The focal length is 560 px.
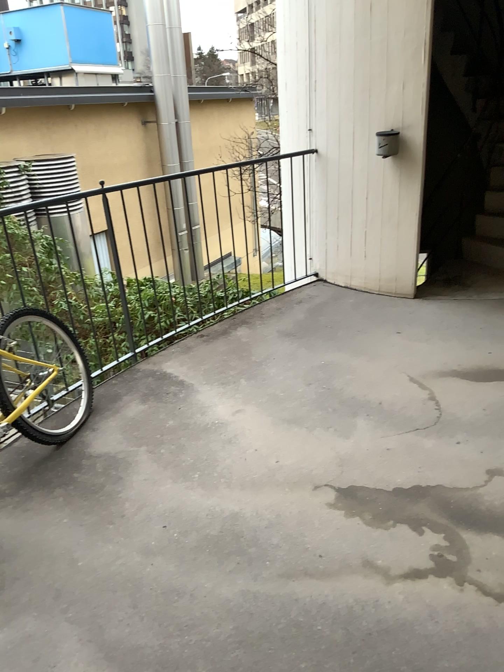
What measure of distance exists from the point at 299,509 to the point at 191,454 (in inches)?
22.6

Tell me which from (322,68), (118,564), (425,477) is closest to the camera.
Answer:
(118,564)

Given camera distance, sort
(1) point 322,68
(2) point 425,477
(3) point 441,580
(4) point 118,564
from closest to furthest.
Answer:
(3) point 441,580
(4) point 118,564
(2) point 425,477
(1) point 322,68

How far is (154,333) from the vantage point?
3516 millimetres

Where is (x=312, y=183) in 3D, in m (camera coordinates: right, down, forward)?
(0.50, -1.18, 4.55)

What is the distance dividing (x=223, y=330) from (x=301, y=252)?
143 cm

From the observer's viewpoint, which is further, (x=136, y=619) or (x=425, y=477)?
(x=425, y=477)

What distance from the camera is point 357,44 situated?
145 inches

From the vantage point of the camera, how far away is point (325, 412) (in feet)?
8.84

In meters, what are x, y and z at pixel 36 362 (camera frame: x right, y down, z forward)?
(-1.03, 0.16, 2.70)

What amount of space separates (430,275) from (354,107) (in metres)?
1.55

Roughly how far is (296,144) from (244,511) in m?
3.16

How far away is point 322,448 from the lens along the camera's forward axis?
2.41 metres

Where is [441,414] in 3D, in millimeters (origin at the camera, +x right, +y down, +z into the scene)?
(891, 404, 2625)

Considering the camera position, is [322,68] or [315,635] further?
[322,68]

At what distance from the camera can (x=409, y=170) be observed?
12.6 ft

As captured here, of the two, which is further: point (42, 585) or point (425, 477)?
point (425, 477)

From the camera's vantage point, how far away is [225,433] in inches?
101

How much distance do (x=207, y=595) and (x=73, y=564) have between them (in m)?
0.48

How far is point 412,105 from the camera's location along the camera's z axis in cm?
368

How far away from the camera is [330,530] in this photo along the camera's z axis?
195cm

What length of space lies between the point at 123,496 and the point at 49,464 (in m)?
0.43

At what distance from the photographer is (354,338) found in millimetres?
3480
